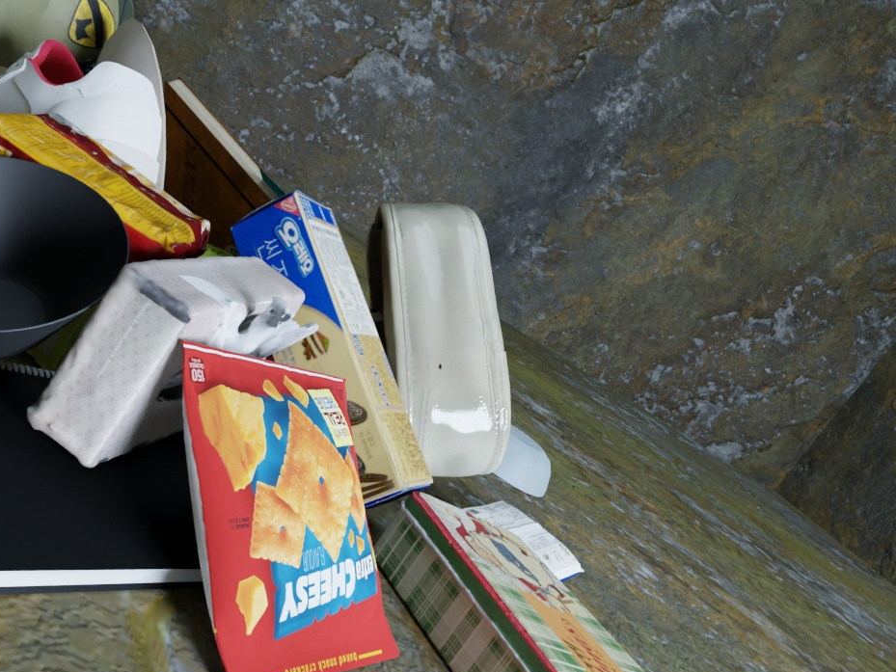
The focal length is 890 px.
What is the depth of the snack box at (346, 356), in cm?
57.8
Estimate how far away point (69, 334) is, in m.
0.559
